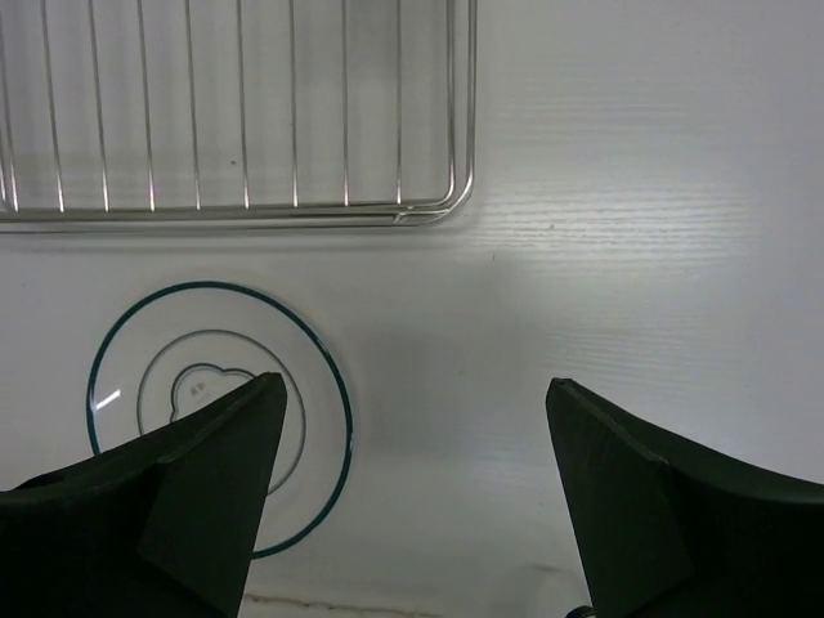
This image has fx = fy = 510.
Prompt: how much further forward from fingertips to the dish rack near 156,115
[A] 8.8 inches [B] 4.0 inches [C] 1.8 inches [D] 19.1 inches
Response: [A]

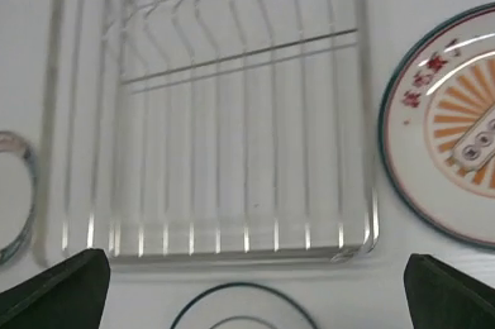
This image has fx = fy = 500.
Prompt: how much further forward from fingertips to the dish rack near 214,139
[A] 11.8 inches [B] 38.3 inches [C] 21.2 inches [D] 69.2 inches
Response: [A]

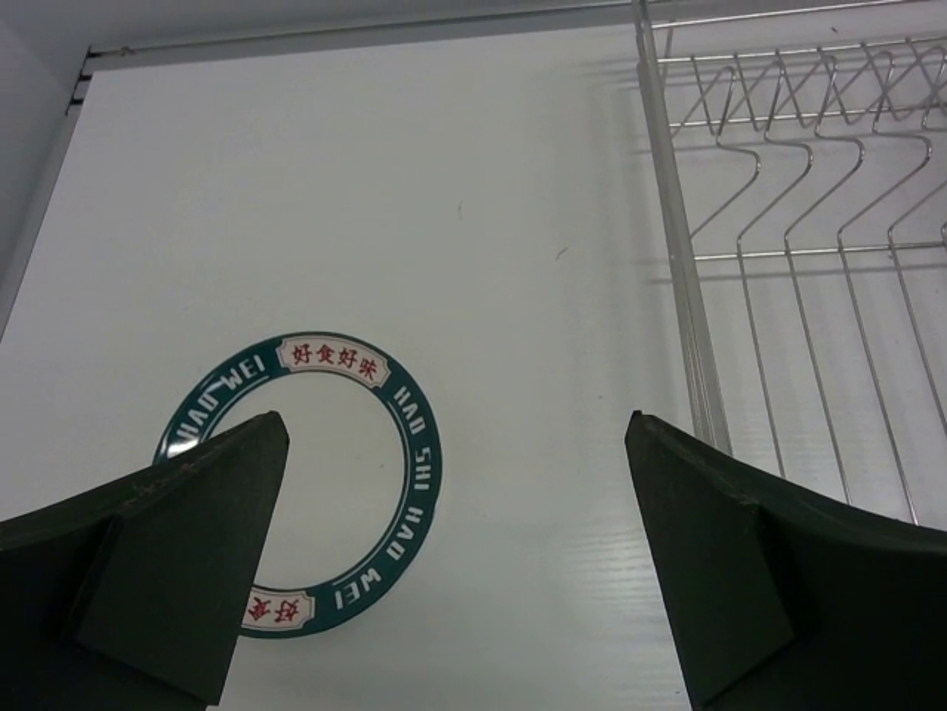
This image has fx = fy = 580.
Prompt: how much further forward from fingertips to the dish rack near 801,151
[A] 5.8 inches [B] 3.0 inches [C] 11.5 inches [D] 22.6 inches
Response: [C]

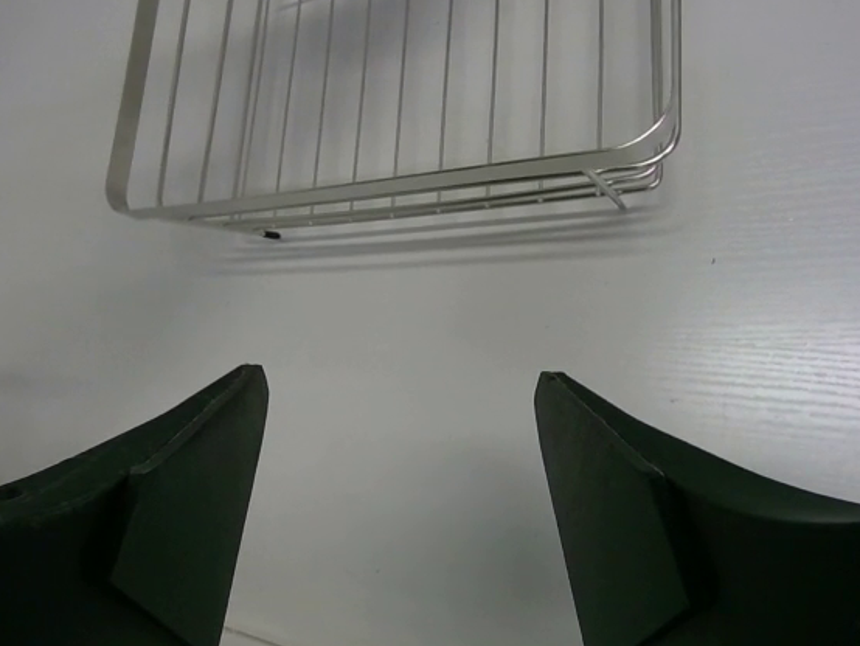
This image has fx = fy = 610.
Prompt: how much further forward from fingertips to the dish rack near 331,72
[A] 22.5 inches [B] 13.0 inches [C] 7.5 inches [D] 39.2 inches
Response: [B]

